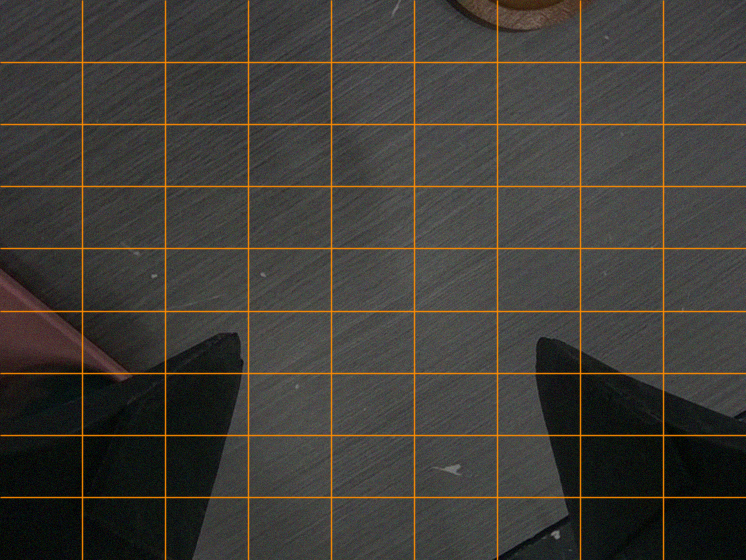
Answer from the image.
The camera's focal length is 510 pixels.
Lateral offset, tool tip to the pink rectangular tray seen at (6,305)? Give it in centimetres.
The sideways correction needed to align the end effector with the pink rectangular tray seen at (6,305) is 19.5 cm to the left.
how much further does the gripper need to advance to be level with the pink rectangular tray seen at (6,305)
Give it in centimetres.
The fingertips would draw level with the pink rectangular tray seen at (6,305) after a forward move of 7.2 cm.
